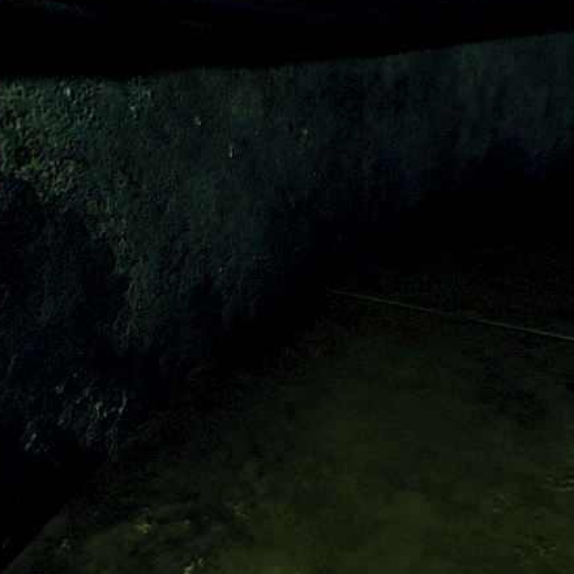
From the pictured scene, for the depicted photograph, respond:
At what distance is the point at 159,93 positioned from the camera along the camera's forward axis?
3.99ft

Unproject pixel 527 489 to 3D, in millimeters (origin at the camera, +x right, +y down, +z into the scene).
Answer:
(524, 448, 914)

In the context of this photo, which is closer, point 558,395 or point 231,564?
point 231,564

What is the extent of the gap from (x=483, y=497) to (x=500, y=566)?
0.52 feet

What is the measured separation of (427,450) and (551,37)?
334 cm

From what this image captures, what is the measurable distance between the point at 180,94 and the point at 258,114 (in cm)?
46

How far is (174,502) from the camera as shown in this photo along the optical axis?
924mm

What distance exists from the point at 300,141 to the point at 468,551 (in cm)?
170

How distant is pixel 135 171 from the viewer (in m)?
1.15

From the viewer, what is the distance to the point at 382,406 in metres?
1.20

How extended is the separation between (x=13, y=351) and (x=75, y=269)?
0.78 ft

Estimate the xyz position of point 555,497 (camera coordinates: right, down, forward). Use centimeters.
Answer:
(57, 45, 89)

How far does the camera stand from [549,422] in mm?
1104

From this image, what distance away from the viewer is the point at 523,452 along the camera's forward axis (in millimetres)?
1015

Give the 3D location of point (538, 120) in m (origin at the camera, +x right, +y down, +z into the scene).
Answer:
(1.84, -1.20, 3.44)

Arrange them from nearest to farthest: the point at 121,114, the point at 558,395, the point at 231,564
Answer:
the point at 231,564 < the point at 121,114 < the point at 558,395

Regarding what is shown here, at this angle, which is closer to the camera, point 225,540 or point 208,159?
point 225,540

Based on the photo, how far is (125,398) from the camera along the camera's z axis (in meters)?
1.14

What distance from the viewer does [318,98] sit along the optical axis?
2057 millimetres

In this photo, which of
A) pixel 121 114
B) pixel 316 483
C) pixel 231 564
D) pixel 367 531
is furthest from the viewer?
pixel 121 114

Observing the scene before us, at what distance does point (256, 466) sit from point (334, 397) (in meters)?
0.35

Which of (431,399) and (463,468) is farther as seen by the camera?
(431,399)

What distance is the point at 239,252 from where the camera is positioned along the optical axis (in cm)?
167
